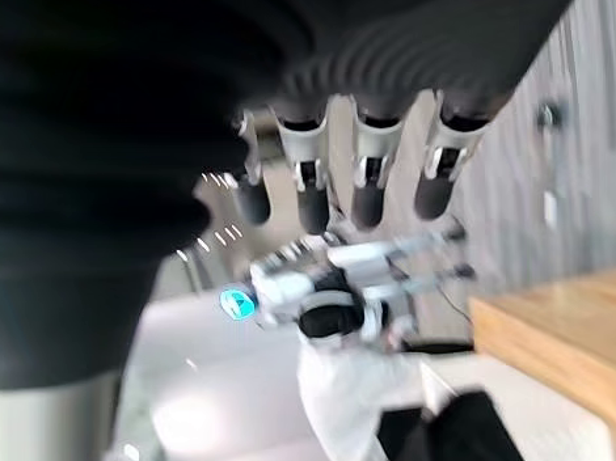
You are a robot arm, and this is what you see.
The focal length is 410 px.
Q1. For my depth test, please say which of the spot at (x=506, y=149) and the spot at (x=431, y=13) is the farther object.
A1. The spot at (x=506, y=149)

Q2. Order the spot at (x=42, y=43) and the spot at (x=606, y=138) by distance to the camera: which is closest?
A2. The spot at (x=42, y=43)

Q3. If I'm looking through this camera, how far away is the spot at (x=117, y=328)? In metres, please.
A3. Around 0.067 meters

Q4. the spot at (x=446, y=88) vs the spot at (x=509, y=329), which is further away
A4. The spot at (x=509, y=329)

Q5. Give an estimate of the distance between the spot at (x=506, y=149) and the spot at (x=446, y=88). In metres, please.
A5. Around 1.357 meters

